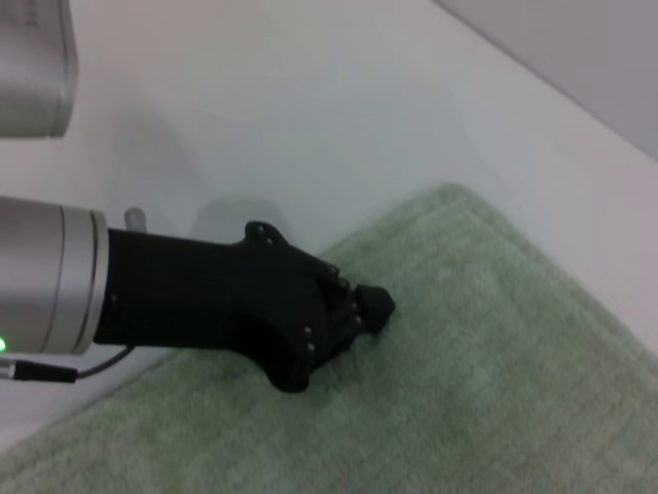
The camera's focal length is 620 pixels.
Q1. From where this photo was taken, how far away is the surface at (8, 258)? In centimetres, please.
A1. 20.9 centimetres

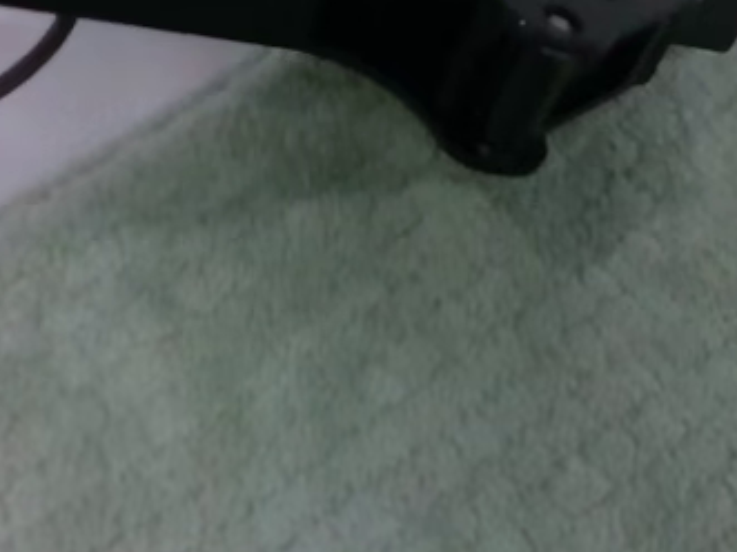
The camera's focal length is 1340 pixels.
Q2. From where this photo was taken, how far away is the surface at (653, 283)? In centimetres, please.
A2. 23.6 centimetres

